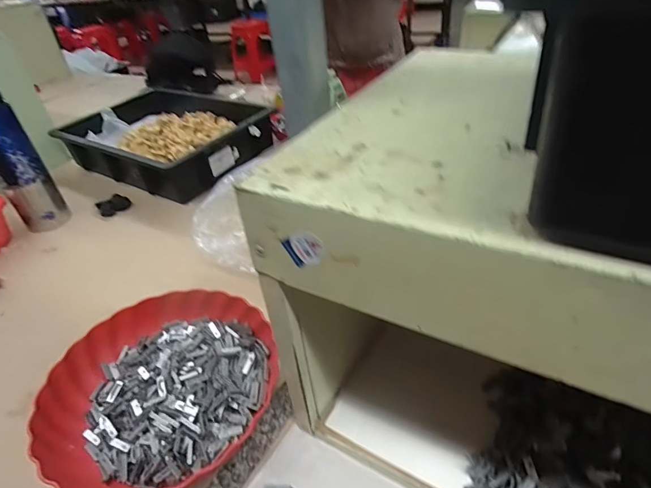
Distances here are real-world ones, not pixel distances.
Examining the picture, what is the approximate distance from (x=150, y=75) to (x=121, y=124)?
10.83 inches

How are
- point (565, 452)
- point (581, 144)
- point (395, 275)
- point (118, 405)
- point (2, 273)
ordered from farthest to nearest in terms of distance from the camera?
point (2, 273)
point (118, 405)
point (565, 452)
point (395, 275)
point (581, 144)

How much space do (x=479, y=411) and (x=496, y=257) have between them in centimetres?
28.3

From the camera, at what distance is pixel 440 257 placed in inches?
7.36

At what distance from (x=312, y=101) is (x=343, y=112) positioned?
1.38 inches

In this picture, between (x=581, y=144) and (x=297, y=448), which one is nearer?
(x=581, y=144)

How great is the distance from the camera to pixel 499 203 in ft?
0.631

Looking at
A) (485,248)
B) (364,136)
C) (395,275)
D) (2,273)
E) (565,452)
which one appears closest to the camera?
(485,248)

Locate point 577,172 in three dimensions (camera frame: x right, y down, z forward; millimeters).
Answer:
(88, -25, 146)

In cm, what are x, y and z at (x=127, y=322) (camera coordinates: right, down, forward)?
(-24.5, 9.8, 48.9)

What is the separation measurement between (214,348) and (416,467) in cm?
25.4

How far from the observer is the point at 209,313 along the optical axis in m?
0.507

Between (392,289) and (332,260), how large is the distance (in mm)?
36

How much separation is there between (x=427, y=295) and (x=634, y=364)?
0.088 metres

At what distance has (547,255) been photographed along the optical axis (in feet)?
0.537

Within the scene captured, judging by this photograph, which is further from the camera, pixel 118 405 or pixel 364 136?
pixel 118 405

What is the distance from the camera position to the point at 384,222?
19.4cm

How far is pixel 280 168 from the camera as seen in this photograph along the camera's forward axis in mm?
244

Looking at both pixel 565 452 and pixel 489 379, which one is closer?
pixel 565 452

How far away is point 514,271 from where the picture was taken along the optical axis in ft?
0.562

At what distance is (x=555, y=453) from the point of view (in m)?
0.315

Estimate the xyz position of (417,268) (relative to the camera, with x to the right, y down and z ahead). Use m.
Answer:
(0.045, 0.012, 0.198)

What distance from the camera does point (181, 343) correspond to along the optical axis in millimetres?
488
